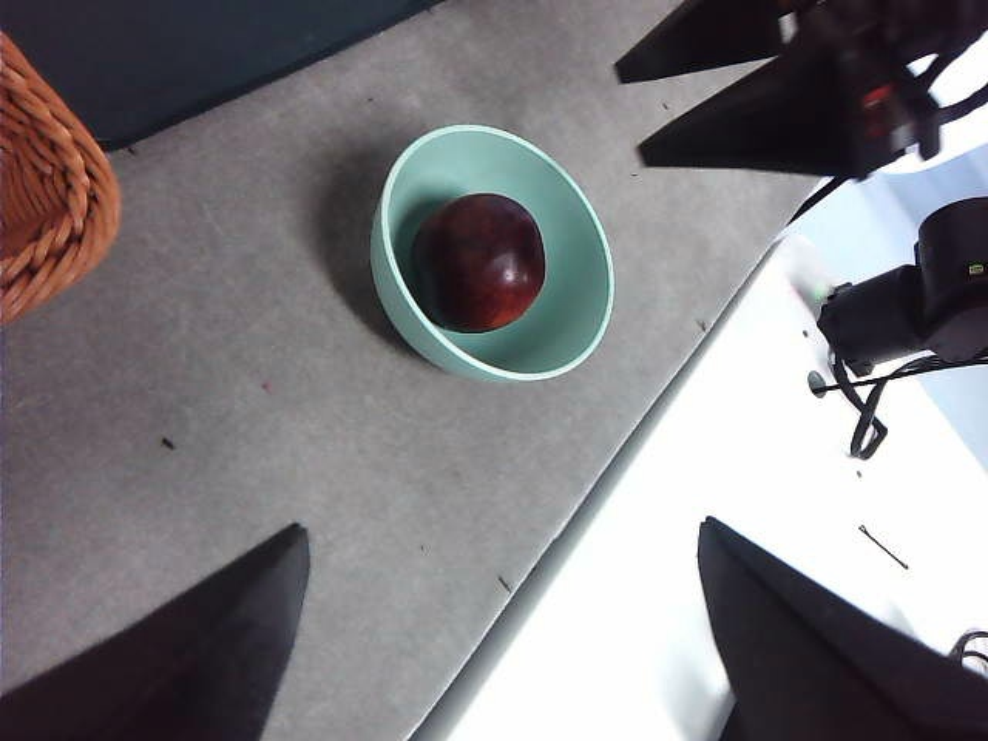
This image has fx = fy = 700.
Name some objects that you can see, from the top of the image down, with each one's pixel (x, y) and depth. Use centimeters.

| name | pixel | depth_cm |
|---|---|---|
| brown wicker basket | [60, 196] | 21.5 |
| dark red apple | [479, 261] | 30.1 |
| light green bowl | [571, 312] | 34.9 |

